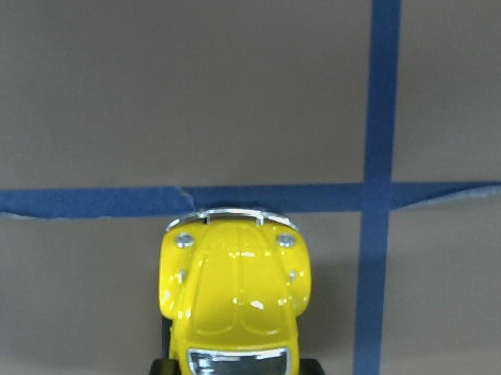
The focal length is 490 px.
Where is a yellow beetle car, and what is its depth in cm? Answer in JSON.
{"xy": [236, 263], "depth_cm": 14.5}
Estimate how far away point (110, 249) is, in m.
0.17
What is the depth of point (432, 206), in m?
0.17
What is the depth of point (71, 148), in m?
0.16
